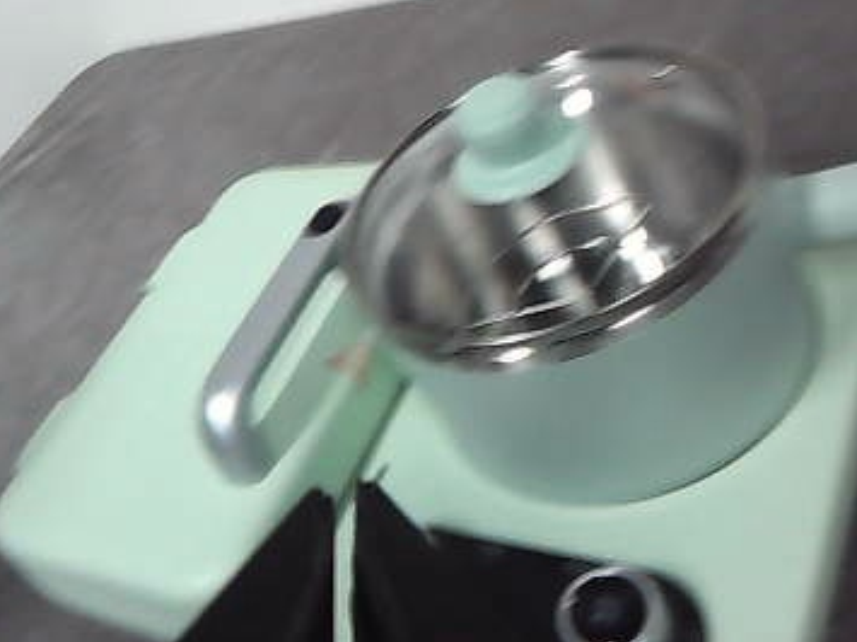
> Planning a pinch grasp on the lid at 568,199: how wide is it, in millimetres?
Something like 97 mm.
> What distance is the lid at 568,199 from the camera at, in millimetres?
The camera is 388 mm from the lid at 568,199.
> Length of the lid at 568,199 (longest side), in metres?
Estimated 0.152 m.
